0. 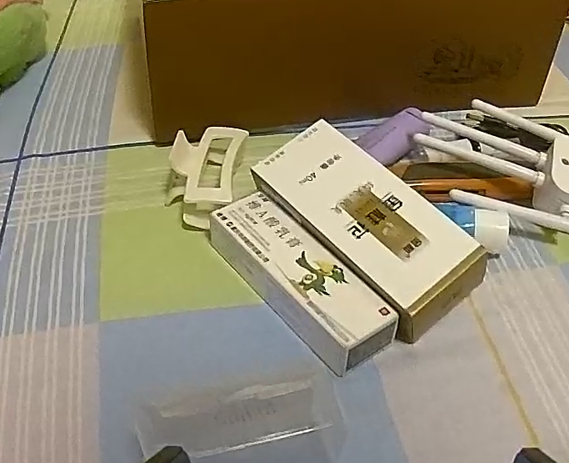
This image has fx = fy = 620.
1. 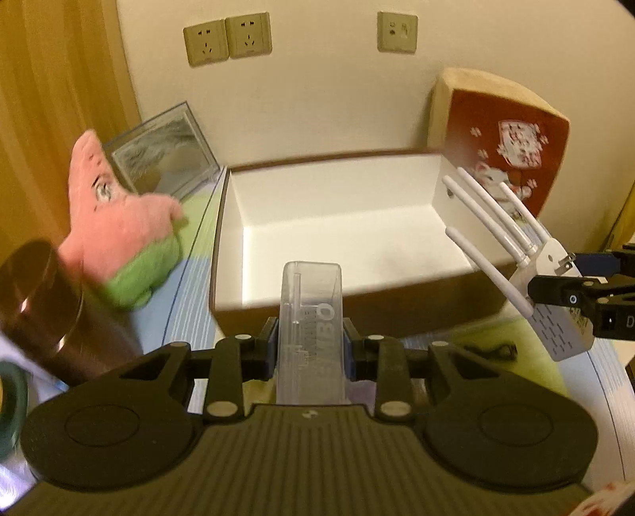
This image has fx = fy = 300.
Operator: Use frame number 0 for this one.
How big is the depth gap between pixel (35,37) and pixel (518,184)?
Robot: 0.118 metres, approximately.
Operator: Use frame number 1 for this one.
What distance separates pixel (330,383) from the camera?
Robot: Looks like 0.115 metres.
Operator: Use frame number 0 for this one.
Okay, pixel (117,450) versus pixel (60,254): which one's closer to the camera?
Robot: Pixel (117,450), it seems.
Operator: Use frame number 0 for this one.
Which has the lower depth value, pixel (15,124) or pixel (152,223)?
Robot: Pixel (152,223), it seems.
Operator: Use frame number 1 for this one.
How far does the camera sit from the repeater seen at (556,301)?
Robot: Its depth is about 0.132 metres.
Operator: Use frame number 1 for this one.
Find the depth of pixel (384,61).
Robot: Looks like 0.507 metres.
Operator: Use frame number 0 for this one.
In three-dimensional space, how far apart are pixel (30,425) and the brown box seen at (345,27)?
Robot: About 0.335 metres.
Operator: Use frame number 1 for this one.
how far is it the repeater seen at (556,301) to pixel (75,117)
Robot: I'd say 0.596 metres.
